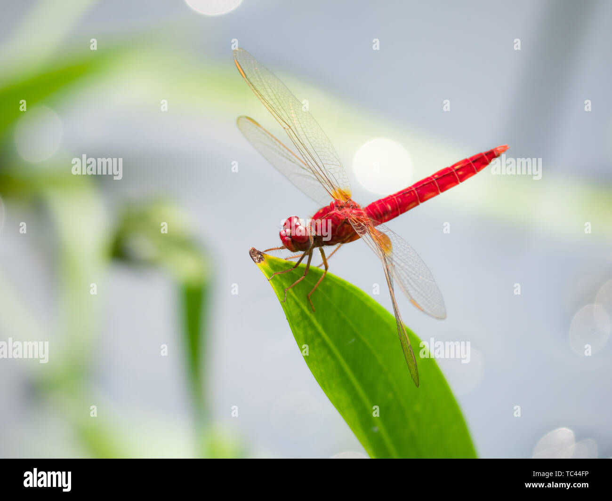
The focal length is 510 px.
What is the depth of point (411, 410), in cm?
5.0
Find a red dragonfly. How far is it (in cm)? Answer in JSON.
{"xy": [339, 202], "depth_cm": 7.5}
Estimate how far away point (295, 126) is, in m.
0.076
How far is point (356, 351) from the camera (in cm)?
5.2
